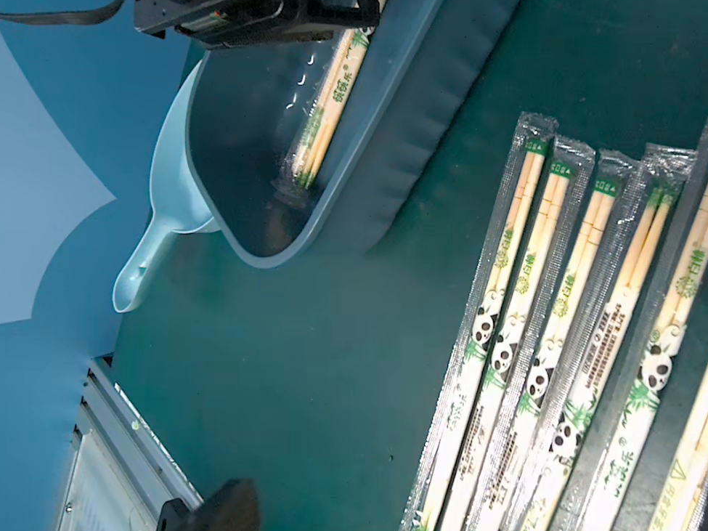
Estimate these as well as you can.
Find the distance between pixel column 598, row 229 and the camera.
7.9 inches
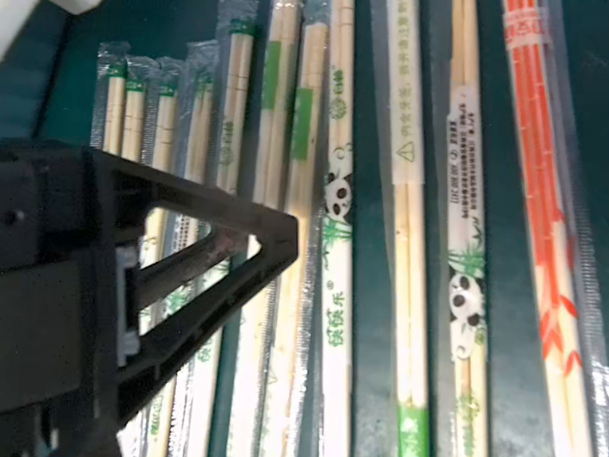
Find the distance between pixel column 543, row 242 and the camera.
6.7 inches
